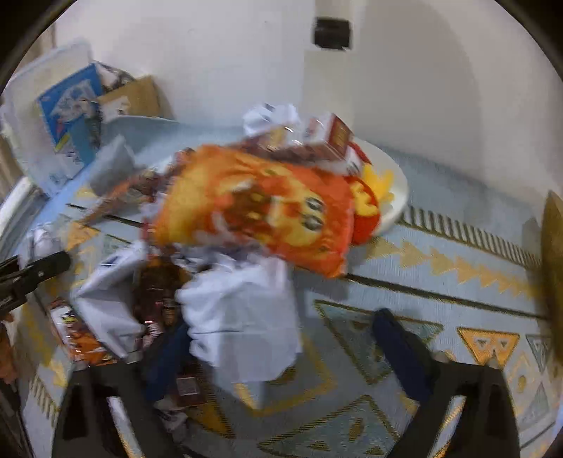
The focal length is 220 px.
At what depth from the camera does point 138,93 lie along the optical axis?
19.6 cm

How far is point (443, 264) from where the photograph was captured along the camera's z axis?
0.121 metres

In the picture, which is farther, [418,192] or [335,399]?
[418,192]

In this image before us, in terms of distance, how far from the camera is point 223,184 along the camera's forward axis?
72 millimetres

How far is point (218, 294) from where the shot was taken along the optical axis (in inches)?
2.84

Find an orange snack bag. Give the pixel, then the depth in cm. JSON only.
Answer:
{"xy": [260, 211], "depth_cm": 7.3}

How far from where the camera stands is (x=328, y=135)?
8.4 cm

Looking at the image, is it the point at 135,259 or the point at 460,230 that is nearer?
the point at 135,259

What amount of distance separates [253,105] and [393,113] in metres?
0.172

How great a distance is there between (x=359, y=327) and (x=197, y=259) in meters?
0.086

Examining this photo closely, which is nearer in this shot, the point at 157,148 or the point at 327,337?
the point at 327,337

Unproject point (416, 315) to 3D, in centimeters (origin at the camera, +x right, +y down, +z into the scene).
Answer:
(7.5, 3.8, 10.3)

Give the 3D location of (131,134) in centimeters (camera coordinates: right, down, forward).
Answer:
(-22.4, -16.7, 22.7)

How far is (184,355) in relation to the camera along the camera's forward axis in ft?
0.274

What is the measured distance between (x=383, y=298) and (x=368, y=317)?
15 mm

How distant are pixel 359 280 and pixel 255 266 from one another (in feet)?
0.225

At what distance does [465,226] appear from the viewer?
0.142 meters

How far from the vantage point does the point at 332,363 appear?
0.305ft
